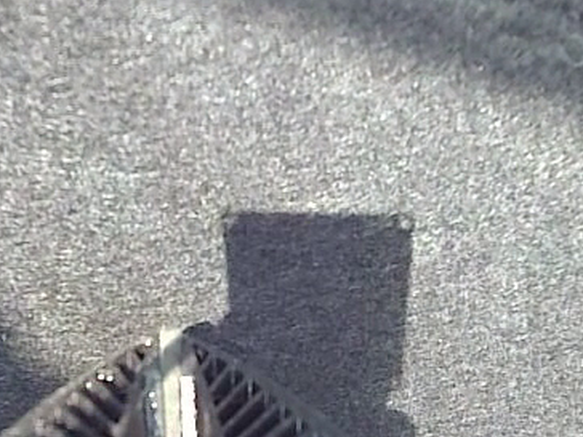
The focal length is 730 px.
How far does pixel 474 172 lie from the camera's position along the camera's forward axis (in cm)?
14.6

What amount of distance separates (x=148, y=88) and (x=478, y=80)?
60 mm

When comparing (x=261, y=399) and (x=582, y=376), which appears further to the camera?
(x=582, y=376)

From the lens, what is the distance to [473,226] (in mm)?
151

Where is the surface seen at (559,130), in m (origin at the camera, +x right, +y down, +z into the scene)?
(0.051, -0.017, 0.145)

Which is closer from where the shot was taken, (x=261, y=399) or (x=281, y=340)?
(x=261, y=399)

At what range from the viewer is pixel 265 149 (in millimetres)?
138

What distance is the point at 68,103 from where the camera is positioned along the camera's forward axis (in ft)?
0.429

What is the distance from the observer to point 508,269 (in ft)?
0.516

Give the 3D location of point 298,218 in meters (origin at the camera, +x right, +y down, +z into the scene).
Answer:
(0.001, 0.000, 0.145)

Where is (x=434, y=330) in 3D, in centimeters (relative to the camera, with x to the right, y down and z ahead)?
(3.1, 2.5, 16.1)

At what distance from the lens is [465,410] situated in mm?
173

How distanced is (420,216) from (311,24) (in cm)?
4.5

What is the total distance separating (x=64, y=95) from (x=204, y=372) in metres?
0.056

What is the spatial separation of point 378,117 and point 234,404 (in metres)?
0.060

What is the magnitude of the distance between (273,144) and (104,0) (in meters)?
0.039

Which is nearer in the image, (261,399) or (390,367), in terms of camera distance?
(261,399)

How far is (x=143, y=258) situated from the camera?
0.476ft

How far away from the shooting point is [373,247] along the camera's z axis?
150 mm

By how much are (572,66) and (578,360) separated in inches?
2.73

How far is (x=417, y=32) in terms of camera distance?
133mm
